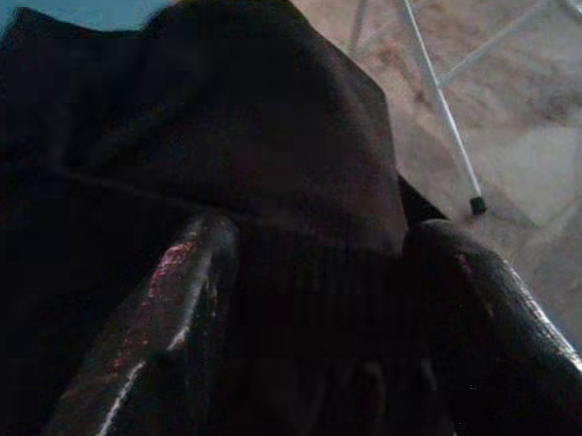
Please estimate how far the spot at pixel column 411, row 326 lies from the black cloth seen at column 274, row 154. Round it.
6 centimeters
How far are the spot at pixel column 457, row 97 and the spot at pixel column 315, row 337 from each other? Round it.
93 centimeters
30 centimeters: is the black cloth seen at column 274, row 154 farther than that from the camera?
no
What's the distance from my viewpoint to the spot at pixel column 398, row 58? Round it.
102 centimeters
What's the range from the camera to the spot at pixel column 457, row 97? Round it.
90 centimeters
